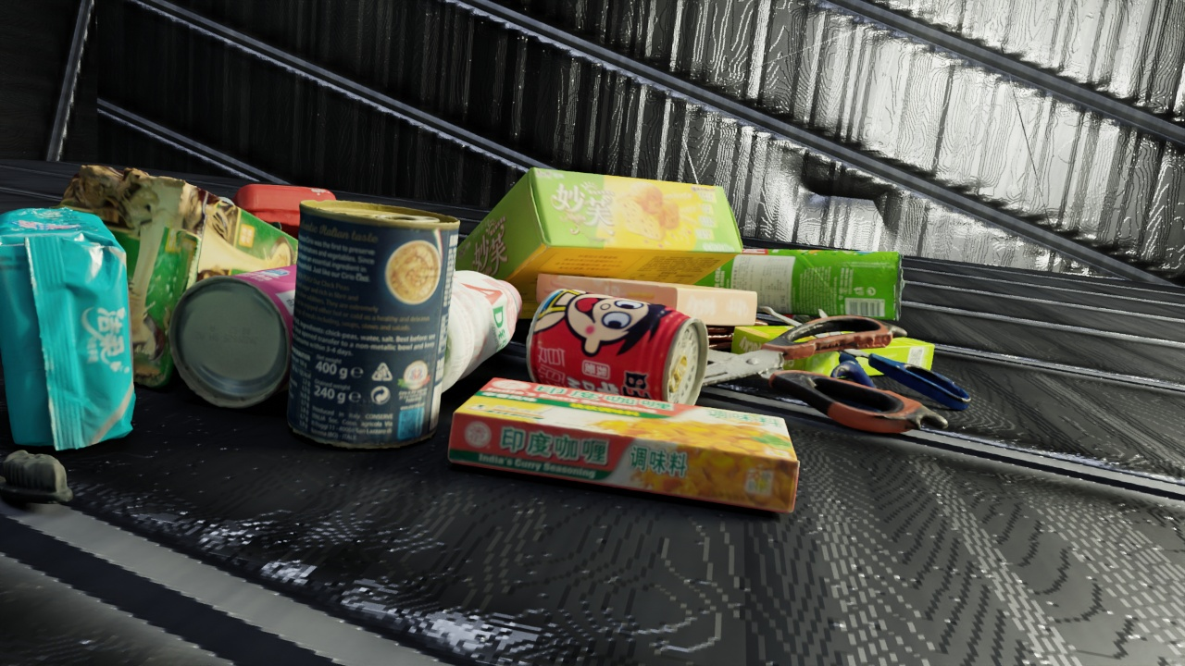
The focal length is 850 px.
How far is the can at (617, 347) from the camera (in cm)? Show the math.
Edge pixels: (527, 333), (707, 359)
Real span parallel to the image plane ≈ 11.0 cm
Span in pixels = √((707 − 527)² + (359 − 333)²) = 182 px
Distance from the camera = focal length × real span ÷ span in pixels = 850 × 11.0 ÷ 182 = 51.4 cm
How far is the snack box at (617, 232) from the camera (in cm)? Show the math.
Edge pixels: (456, 263), (731, 207)
Real span parallel to the image plane ≈ 24.9 cm
Span in pixels = √((731 − 456)² + (263 − 207)²) = 281 px
Distance from the camera = focal length × real span ÷ span in pixels = 850 × 24.9 ÷ 281 = 75.3 cm
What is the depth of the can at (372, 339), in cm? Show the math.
Edge pixels: (380, 204), (362, 448)
Real span parallel to the image plane ≈ 12.1 cm
Span in pixels = √((380 − 362)² + (448 − 204)²) = 245 px
Distance from the camera = focal length × real span ÷ span in pixels = 850 × 12.1 ÷ 245 = 42.0 cm
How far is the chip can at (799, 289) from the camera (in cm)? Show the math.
Edge pixels: (696, 282), (902, 287)
Real span parallel to the image plane ≈ 21.2 cm
Span in pixels = √((902 − 696)² + (287 − 282)²) = 206 px
Distance from the camera = focal length × real span ÷ span in pixels = 850 × 21.2 ÷ 206 = 87.5 cm
